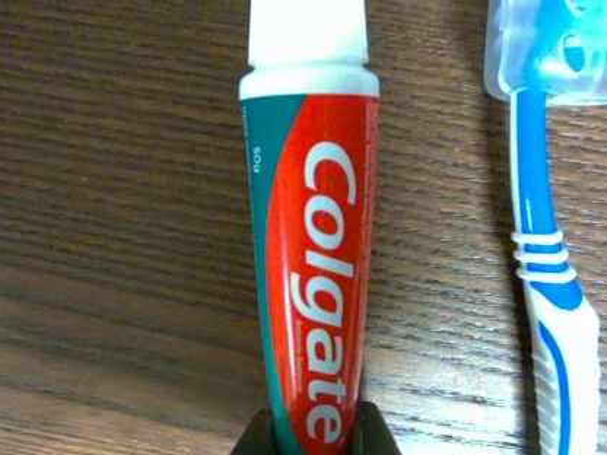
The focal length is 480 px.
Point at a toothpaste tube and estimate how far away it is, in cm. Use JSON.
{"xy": [308, 92], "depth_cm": 6.3}
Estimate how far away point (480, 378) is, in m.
0.10
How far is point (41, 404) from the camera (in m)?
0.11
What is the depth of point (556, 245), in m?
0.09
